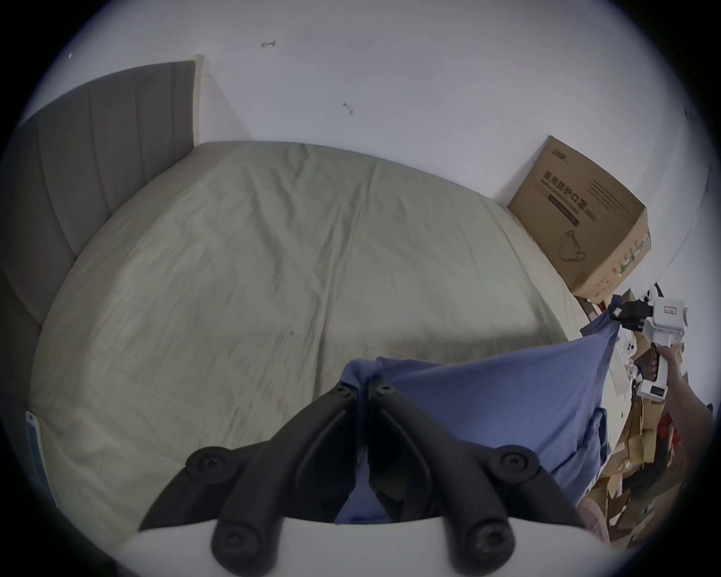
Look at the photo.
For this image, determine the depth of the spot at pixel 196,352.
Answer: 17.9 cm
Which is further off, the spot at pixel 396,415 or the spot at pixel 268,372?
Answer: The spot at pixel 268,372
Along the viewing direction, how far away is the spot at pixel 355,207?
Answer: 42.4 cm
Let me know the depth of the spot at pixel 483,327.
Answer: 30.9 cm
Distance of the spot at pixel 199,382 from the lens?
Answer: 16.2 cm
